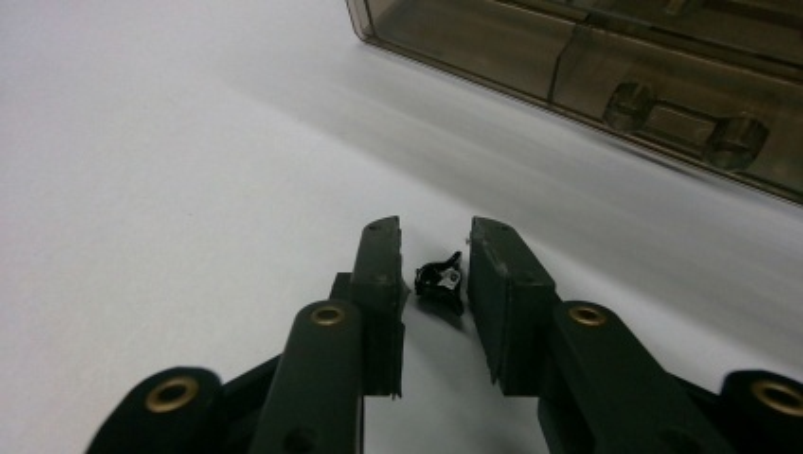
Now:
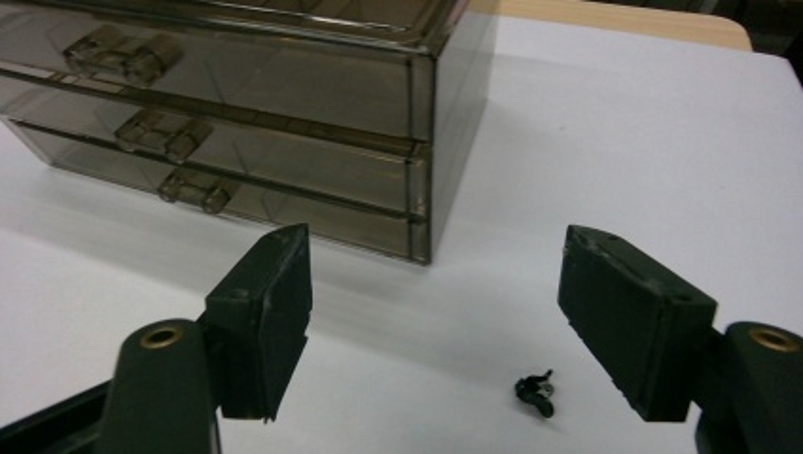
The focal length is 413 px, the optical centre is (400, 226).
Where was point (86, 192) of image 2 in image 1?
[420, 88]
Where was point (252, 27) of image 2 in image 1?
out of view
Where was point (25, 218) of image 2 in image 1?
[344, 118]
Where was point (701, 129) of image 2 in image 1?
out of view
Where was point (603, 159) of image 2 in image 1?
out of view
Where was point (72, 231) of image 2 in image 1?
[416, 150]
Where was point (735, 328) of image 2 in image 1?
on the gripper
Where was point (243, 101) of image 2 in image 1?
out of view
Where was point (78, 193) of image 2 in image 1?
[410, 90]
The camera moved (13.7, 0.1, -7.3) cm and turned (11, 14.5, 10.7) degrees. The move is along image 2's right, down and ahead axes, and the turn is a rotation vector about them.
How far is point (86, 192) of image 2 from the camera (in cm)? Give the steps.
Match in image 1: (420, 88)
Lens distortion: small
Without the rotation = (420, 88) rotated by (-11, -14.5, -10.7) degrees = (297, 178)
Disparity in x = 297 - 86 = 211 px
Pixels from centre = 297 - 400 = -103 px
Depth = (focal length * move right - pixels from centre * move ahead) / disparity = (413 * 13.7 - (-103) * (-7.3)) / 211 = (5658.1 - 751.9) / 211 = 4906.2 / 211 = 23.3 cm
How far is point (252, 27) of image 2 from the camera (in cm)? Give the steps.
Match in image 1: out of view, so can't triangulate
Depth: about 12.1 cm
